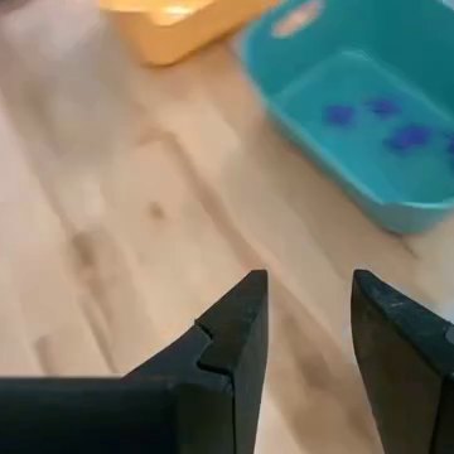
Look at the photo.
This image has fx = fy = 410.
The answer for where the teal bin located at (411, 101) is vertically in the image relative to the yellow bin located at (164, 27) is down.
If the robot picked up the yellow bin located at (164, 27), it would carry it to the teal bin located at (411, 101) by moving it to the right in the frame.
